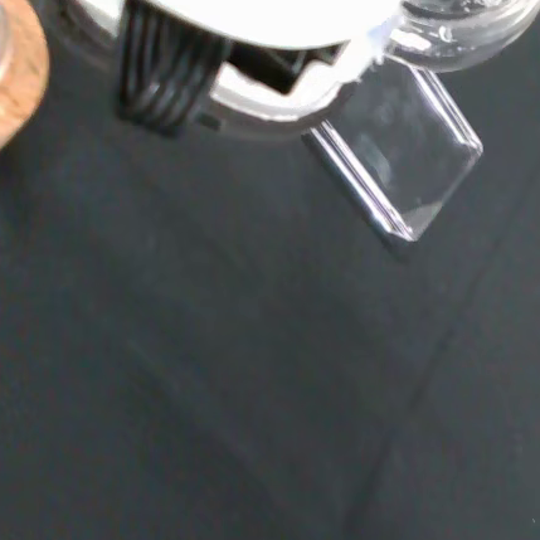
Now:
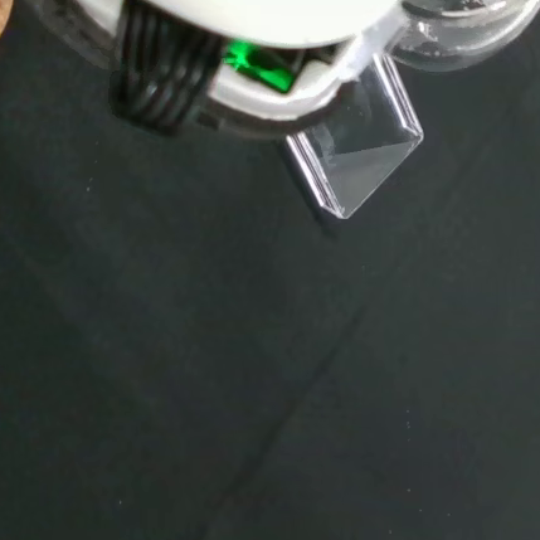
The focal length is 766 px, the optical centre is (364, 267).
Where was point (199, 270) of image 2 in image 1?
[271, 308]
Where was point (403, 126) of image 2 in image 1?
[459, 141]
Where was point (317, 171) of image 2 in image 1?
[378, 196]
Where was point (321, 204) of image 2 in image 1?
[387, 229]
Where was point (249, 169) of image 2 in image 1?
[307, 202]
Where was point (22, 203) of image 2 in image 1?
[86, 261]
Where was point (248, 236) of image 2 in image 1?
[316, 268]
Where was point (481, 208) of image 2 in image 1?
out of view
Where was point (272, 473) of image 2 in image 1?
[379, 512]
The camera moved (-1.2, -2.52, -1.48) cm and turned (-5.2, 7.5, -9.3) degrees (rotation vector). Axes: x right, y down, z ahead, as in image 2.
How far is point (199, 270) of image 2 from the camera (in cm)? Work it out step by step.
Match in image 1: (271, 308)
Lens distortion: small
Without the rotation = (271, 308) rotated by (5.2, -7.5, 9.3) degrees = (167, 215)
Shift in y = 215 - 270 = -55 px
Pixels from centre = 215 - 267 = -52 px
Depth = (focal length · move down - pixels from centre · move ahead) / shift = (766 · (-2.52) - (-52) · (-1.48)) / (-55) = (-1930.32 - 76.96) / (-55) = -2007.28 / (-55) = 36.5 cm
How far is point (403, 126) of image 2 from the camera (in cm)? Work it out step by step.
Match in image 1: (459, 141)
Lens distortion: small
Without the rotation = (459, 141) rotated by (5.2, -7.5, 9.3) degrees = (384, 79)
Shift in y = 79 - 126 = -47 px
Pixels from centre = 79 - 267 = -188 px
Depth = (focal length · move down - pixels from centre · move ahead) / shift = (766 · (-2.52) - (-188) · (-1.48)) / (-47) = (-1930.32 - 278.24) / (-47) = -2208.56 / (-47) = 47.0 cm
